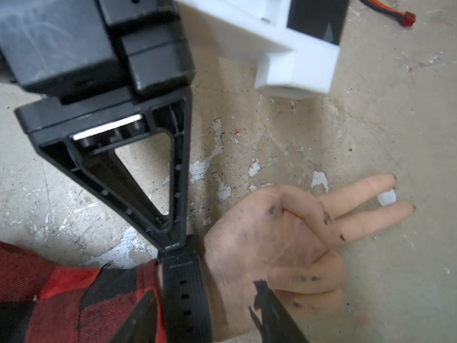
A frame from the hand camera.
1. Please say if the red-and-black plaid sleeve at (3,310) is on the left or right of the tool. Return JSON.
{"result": "left"}
